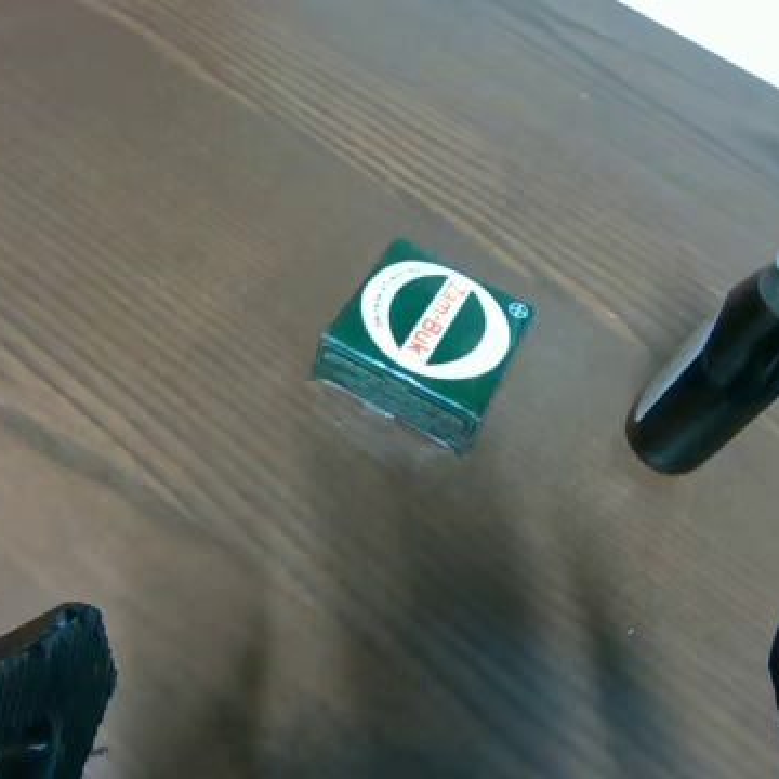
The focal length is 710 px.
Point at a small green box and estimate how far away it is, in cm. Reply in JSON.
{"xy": [423, 336], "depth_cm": 25.1}
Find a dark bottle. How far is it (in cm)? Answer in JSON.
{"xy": [745, 355], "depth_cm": 23.1}
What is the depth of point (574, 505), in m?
0.257
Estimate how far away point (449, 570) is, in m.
0.229
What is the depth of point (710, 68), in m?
0.524
